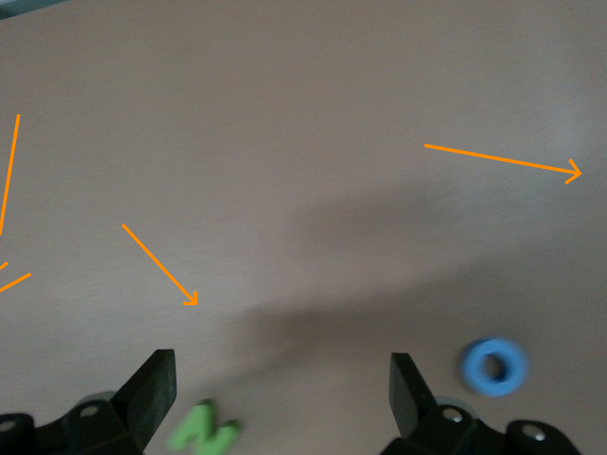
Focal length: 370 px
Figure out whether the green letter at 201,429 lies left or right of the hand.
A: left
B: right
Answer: A
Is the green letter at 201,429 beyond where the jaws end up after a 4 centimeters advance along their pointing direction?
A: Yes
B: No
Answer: A
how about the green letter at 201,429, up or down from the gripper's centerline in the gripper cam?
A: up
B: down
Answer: B
